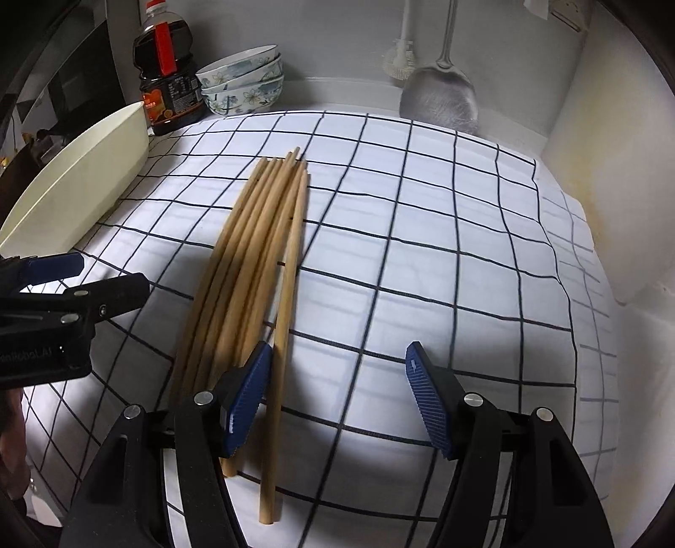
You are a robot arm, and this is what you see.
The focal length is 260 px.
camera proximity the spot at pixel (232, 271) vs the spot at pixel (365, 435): the spot at pixel (365, 435)
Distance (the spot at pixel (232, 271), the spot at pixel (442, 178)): 7.5 inches
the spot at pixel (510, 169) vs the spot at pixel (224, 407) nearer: the spot at pixel (224, 407)
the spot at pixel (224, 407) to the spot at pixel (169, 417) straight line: 0.9 inches
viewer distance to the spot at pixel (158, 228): 6.8 inches
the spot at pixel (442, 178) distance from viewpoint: 8.1 inches
